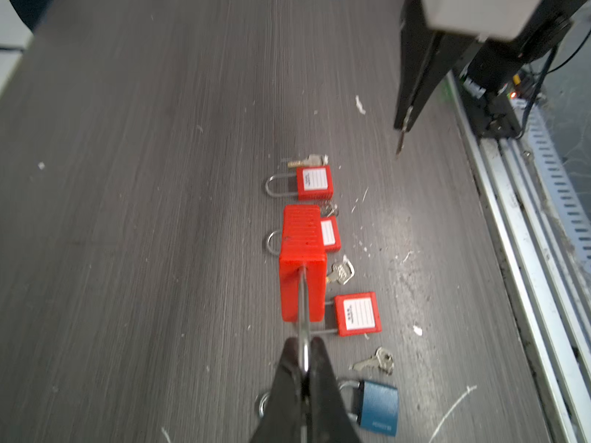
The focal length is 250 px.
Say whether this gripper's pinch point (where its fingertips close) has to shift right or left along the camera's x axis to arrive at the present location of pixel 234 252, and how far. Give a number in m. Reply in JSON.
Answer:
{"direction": "left", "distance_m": 0.076}

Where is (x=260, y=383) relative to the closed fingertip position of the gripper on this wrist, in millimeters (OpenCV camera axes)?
(-37, 108, 166)

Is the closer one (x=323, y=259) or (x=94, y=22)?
(x=323, y=259)

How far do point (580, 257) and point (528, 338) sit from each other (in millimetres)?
127

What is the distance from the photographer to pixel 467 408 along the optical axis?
0.834 feet

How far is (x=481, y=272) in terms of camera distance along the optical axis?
11.81 inches

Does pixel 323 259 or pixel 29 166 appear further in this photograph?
pixel 29 166

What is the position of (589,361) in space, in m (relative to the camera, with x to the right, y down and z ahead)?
(0.321, 0.144, 0.265)

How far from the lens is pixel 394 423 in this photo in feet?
0.781

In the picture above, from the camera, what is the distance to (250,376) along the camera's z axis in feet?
0.865

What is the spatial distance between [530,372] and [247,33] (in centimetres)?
61.3

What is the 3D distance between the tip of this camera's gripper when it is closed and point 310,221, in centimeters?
5.5

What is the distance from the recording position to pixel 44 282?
0.969 feet

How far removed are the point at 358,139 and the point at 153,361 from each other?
0.363 metres

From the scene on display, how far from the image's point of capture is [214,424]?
0.250 m

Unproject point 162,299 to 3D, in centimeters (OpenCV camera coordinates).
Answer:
(-15.0, 8.3, 28.9)

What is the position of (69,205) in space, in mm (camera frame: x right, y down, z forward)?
(-292, -21, 328)

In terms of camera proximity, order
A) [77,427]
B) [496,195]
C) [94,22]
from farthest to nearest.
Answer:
[94,22] → [496,195] → [77,427]

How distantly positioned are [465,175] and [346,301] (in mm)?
249

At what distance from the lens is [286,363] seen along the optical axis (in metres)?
0.079

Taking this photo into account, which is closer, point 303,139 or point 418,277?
point 418,277

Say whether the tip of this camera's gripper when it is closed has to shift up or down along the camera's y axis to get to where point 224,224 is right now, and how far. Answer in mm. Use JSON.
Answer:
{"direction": "up", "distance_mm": 44}

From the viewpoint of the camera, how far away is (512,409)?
0.254 m

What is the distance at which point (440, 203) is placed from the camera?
0.331 m

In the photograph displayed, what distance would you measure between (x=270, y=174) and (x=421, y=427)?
31.4 cm

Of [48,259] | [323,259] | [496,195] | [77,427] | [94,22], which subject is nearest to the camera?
[323,259]
